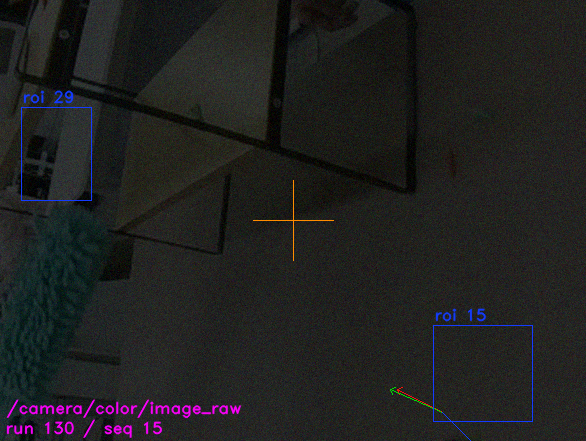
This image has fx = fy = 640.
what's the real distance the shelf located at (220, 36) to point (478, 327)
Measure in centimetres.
33.9
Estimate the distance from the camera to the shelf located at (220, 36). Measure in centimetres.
57.1
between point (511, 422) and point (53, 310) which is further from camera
point (53, 310)
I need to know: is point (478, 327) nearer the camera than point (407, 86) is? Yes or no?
yes
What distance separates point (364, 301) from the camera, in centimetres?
60.8
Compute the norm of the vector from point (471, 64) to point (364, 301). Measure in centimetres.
24.2
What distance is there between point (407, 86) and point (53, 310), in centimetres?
43.2
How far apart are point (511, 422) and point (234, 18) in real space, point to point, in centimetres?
40.8
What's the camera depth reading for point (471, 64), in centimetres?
53.4
